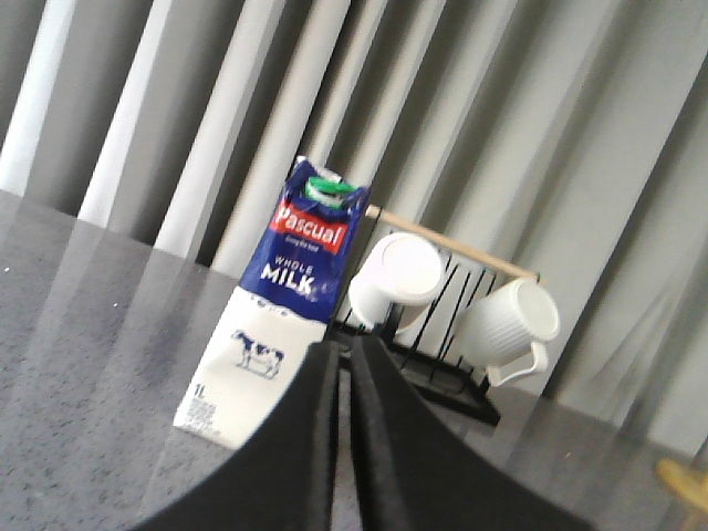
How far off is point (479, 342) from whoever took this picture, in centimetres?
64.4
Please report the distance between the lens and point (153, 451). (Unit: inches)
13.7
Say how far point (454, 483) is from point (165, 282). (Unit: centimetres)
63.5
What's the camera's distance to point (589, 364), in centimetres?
88.5
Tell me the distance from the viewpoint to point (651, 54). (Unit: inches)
30.9
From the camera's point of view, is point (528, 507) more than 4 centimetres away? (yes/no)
yes
